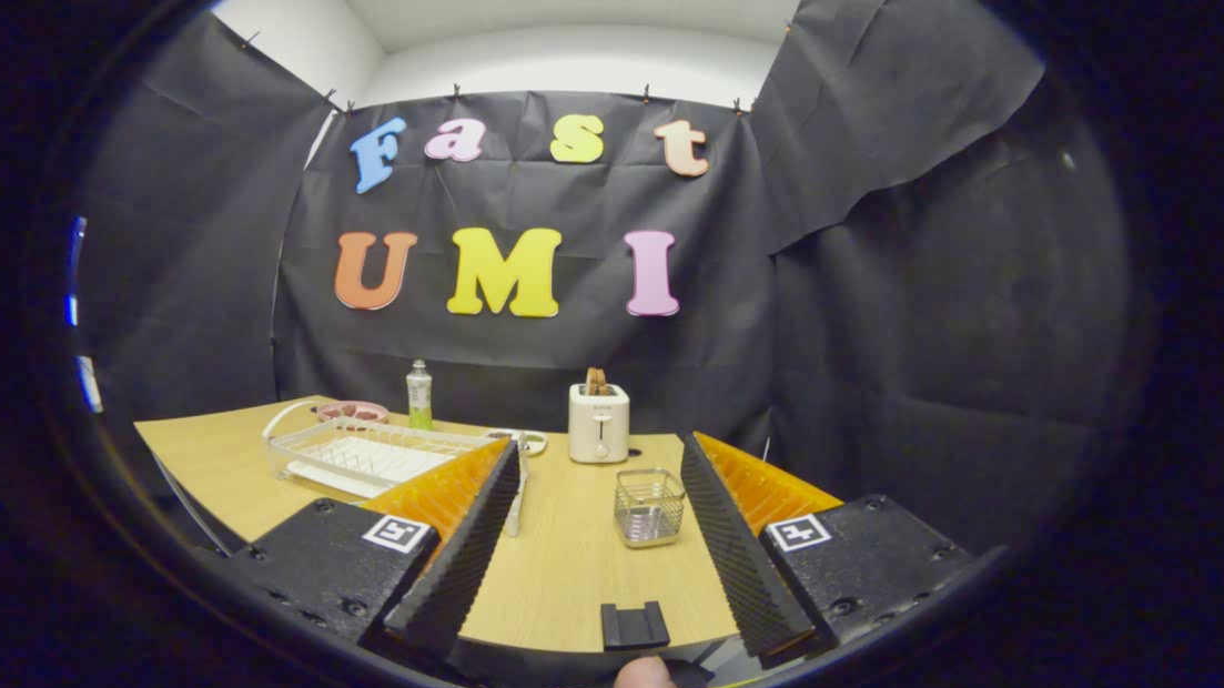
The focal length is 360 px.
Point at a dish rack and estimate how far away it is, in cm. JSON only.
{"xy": [362, 452], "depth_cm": 49.7}
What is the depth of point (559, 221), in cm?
113.9
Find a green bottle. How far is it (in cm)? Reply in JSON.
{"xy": [420, 395], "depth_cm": 74.2}
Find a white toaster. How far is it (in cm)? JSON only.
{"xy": [598, 424], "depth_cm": 68.1}
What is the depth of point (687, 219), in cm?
116.8
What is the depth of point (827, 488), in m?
0.635
